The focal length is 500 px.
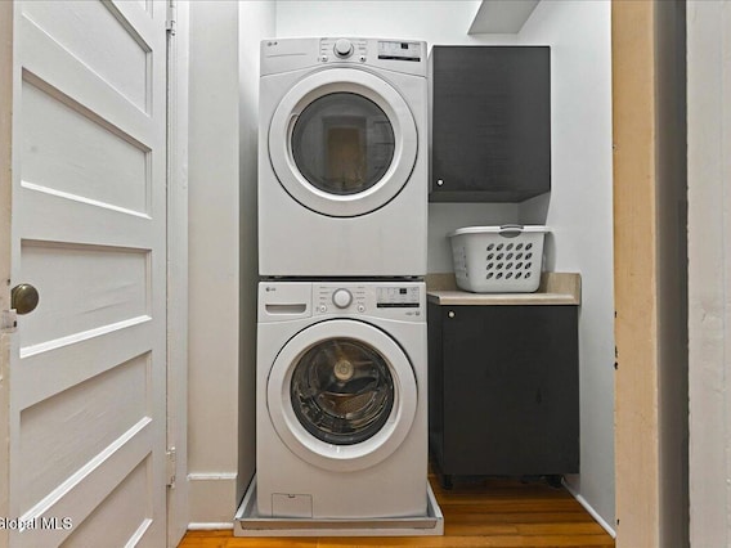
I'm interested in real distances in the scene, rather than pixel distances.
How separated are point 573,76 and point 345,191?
1.02 m

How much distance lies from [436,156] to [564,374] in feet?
3.36

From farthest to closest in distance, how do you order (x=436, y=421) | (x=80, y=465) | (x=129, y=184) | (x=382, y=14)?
1. (x=382, y=14)
2. (x=436, y=421)
3. (x=129, y=184)
4. (x=80, y=465)

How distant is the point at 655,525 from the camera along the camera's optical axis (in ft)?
1.41

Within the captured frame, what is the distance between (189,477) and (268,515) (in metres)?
0.29

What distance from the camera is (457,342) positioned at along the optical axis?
1930mm

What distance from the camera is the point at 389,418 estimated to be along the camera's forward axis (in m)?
1.72

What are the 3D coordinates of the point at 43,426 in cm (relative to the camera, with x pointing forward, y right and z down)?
(90, -58, 28)

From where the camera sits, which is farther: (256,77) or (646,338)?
(256,77)

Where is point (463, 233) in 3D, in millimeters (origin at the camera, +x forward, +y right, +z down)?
(2182, 423, -174)

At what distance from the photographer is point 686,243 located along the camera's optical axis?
0.42m

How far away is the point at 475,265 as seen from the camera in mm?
2132

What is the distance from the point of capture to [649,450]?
43 cm

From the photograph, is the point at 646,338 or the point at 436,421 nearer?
the point at 646,338

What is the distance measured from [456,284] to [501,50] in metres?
1.06

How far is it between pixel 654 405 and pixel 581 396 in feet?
5.43

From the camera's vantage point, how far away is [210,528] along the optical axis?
5.57 ft

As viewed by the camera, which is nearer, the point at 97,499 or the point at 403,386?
the point at 97,499

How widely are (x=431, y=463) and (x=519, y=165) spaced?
1.37 m

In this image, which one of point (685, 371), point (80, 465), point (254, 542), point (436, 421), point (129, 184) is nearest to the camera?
point (685, 371)

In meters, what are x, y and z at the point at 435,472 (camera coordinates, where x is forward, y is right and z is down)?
(2.18, 0.30, 0.86)

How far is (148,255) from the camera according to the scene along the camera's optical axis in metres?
1.38

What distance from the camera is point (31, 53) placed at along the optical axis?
0.85 m
